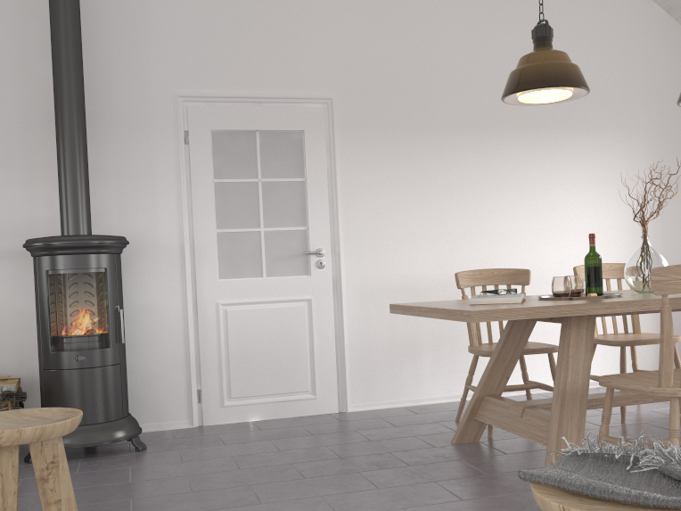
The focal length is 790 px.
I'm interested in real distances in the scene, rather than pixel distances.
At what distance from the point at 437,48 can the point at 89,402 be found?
3.20m

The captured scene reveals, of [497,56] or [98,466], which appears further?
[497,56]

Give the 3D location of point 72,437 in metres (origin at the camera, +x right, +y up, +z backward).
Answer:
(-1.40, -0.95, -4.12)

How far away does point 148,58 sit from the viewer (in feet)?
16.1

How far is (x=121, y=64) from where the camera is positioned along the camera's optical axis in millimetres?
4871

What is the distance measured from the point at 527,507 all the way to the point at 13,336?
10.4 ft

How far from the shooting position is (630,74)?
19.1ft

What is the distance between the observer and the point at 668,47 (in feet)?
19.4

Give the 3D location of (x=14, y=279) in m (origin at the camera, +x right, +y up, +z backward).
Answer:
(-1.91, -0.14, -4.67)

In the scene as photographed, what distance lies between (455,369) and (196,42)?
8.96 ft

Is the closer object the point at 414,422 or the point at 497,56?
the point at 414,422

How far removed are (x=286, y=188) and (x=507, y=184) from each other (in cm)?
157

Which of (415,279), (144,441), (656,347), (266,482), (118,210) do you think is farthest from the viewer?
(656,347)

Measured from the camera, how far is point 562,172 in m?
5.65

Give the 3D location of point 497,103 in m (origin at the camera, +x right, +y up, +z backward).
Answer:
(1.10, 1.06, -5.53)

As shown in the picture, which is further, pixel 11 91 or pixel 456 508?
pixel 11 91

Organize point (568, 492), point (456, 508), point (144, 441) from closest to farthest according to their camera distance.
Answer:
point (568, 492) → point (456, 508) → point (144, 441)

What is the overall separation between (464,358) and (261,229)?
1651mm

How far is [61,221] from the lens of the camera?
4362mm

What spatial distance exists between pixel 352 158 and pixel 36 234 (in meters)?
2.02

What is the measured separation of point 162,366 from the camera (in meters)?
4.87

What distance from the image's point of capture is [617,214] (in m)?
5.76

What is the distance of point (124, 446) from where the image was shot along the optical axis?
4439mm
